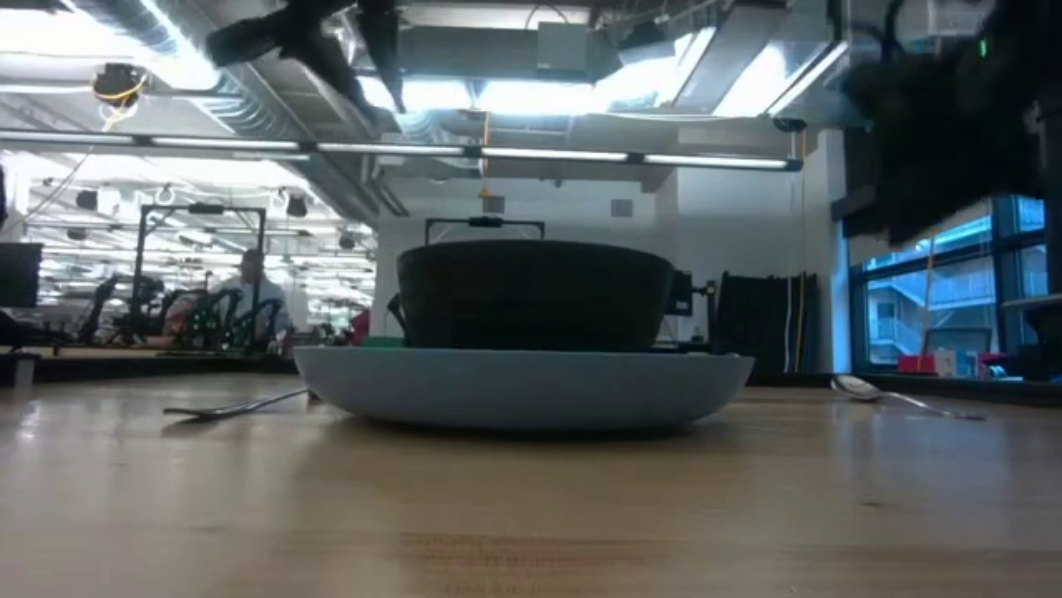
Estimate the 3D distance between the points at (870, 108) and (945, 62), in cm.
6.1
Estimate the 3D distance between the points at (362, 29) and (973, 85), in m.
0.41
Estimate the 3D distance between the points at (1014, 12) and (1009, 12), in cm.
0.3
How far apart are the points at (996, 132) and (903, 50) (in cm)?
8.9
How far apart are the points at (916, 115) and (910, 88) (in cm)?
4.8
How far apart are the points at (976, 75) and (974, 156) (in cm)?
6.1
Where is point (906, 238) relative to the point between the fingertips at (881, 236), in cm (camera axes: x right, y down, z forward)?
1.7, 0.2, -0.2
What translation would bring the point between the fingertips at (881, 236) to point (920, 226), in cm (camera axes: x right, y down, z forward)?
2.2, -0.6, -1.1
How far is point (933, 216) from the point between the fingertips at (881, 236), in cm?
3.4
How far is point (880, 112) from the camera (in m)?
0.44
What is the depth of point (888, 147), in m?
0.40
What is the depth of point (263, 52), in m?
0.42
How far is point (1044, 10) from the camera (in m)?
0.34
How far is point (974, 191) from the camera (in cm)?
38.6
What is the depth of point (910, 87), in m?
0.33
